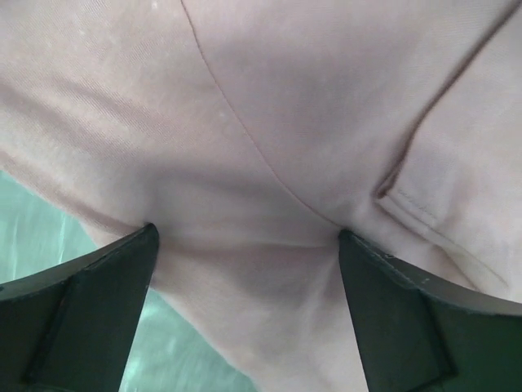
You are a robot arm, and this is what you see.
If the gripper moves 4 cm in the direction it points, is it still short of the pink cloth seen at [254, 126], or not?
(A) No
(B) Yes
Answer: (A) No
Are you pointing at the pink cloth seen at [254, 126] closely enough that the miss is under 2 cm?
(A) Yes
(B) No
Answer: (B) No
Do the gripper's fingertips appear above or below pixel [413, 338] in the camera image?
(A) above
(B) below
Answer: (A) above
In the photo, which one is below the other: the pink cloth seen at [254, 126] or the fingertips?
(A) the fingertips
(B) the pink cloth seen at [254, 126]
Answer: (A) the fingertips
